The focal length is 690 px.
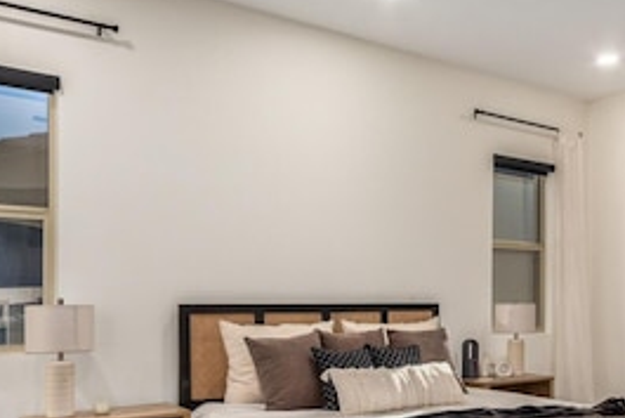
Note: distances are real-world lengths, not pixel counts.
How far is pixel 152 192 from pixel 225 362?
1.05m

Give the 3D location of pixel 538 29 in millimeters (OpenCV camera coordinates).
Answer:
(1520, -1174, 4626)

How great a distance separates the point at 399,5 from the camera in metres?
4.39

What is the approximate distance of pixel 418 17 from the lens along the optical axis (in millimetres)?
4549

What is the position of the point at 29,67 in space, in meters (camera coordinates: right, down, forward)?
(-1.42, -0.69, 3.90)

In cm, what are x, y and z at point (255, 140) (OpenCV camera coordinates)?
(-32, -40, 448)

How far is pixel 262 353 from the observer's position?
374 centimetres

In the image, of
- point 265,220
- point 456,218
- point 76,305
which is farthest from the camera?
point 456,218

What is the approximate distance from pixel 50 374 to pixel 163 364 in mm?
657

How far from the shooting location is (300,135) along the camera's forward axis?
15.3ft

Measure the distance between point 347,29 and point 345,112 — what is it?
1.75ft

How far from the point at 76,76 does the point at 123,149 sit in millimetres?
432

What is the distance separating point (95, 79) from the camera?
4.05 m

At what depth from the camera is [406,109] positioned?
5122 mm

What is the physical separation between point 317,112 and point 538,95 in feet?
7.25

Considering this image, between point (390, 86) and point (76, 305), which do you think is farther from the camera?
point (390, 86)

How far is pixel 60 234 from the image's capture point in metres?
3.83

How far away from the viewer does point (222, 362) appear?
4044 millimetres

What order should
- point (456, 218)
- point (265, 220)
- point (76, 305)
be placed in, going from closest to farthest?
point (76, 305) → point (265, 220) → point (456, 218)

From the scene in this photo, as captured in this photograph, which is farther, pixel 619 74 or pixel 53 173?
pixel 619 74

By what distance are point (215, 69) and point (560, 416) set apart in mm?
2818

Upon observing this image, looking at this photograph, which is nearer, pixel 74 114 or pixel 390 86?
pixel 74 114

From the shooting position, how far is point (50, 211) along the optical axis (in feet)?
12.7
